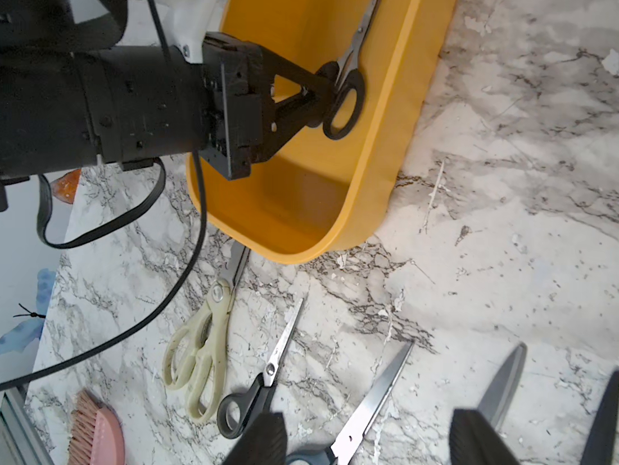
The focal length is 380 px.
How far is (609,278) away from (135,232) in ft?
1.517

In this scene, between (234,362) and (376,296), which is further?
(234,362)

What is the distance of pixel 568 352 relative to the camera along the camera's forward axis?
19.0 centimetres

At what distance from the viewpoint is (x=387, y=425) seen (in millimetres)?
254

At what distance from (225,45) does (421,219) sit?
0.500ft

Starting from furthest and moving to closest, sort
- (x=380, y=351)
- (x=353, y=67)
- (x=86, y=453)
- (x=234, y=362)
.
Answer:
(x=86, y=453) → (x=234, y=362) → (x=353, y=67) → (x=380, y=351)

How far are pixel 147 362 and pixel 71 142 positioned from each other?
319mm

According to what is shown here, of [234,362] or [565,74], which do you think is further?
[234,362]

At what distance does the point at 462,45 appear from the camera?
0.238 metres

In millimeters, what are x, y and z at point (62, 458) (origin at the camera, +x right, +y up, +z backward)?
(-311, -268, -536)

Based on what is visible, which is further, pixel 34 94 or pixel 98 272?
pixel 98 272

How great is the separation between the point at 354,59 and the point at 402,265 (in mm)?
149

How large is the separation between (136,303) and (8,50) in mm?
338

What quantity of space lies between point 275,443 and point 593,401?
18.2 centimetres

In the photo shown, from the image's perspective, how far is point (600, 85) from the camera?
18.7cm

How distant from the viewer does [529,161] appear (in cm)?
20.8

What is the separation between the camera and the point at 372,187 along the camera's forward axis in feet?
0.737

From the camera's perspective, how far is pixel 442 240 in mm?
237

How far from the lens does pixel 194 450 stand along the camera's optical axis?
1.237 feet

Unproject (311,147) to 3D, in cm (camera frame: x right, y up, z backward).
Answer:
(0.4, 6.5, -30.8)

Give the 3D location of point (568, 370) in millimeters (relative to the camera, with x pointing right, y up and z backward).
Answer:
(140, -69, -189)

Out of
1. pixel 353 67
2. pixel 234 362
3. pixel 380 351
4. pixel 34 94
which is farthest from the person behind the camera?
pixel 234 362

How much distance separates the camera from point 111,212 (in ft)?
1.676
